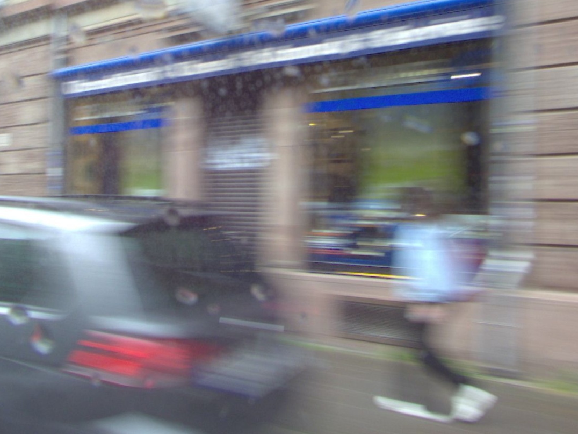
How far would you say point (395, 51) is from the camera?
500cm

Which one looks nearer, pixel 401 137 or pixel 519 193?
pixel 519 193

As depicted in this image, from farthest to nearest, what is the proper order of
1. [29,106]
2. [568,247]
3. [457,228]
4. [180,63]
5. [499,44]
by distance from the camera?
[29,106], [180,63], [499,44], [568,247], [457,228]

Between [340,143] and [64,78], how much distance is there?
594 cm

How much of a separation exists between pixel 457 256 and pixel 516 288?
1.38 meters

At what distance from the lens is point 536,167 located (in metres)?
4.55

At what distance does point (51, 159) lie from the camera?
23.6ft

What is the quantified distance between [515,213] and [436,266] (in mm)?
1539

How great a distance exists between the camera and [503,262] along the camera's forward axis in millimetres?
4769

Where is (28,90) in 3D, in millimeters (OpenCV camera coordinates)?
(-3839, -1793, 7327)

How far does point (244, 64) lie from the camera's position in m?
5.70

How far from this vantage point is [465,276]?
3743mm

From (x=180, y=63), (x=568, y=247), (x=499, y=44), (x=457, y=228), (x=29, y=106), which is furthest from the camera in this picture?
(x=29, y=106)

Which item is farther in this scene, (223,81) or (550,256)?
(223,81)

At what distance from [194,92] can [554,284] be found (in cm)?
419

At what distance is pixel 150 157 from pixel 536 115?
4910 mm

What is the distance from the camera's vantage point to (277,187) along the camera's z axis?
5765 mm

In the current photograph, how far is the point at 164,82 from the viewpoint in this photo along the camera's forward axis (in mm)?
6193

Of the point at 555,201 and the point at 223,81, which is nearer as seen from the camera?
the point at 555,201

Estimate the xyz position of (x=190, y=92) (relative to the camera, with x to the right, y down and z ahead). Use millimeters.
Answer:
(-1205, -1454, 6284)

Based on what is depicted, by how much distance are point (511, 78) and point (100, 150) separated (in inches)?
233

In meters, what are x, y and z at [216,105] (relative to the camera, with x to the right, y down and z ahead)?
(-0.90, -1.32, 6.36)

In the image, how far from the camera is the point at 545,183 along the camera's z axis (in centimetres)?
451
